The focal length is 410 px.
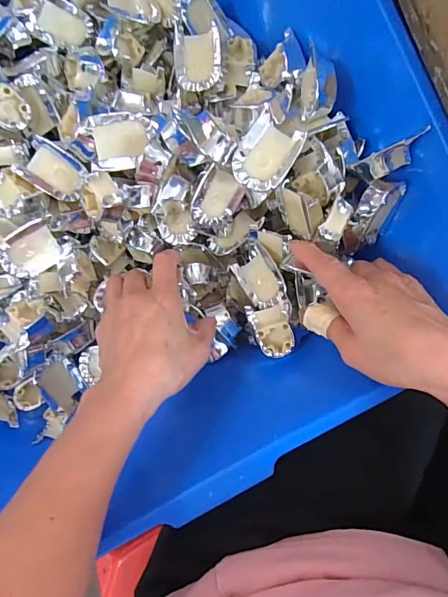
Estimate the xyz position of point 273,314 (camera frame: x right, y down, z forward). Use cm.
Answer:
(4.2, 1.4, 34.9)

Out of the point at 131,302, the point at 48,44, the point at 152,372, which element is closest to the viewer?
the point at 152,372

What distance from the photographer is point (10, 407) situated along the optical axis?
40.7 centimetres

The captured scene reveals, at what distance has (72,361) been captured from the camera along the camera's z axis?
399 millimetres

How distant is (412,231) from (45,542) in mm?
331

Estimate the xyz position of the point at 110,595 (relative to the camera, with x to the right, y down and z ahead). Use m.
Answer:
(-0.118, 0.307, 0.424)

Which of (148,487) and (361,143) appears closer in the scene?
(148,487)

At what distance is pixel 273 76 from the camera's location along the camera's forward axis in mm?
351

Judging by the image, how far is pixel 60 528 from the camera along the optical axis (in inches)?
8.84

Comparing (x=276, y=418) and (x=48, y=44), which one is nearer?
(x=276, y=418)

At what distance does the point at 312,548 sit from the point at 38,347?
0.882 feet

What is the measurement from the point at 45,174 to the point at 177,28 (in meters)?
0.166

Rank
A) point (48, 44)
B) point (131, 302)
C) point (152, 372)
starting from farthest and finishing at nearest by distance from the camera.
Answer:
1. point (48, 44)
2. point (131, 302)
3. point (152, 372)

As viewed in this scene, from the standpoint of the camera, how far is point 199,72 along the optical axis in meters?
0.353

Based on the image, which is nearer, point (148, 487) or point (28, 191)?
point (148, 487)

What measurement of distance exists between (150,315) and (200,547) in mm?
176

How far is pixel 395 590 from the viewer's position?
239 mm

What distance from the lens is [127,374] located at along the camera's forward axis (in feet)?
0.916

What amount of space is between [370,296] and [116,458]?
0.625 feet

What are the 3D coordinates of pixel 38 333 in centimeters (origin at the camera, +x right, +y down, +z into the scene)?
(-16.1, 3.0, 35.5)

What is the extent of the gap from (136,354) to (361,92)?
0.268 metres

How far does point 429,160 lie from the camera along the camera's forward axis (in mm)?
305

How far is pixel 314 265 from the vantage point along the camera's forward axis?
0.295m
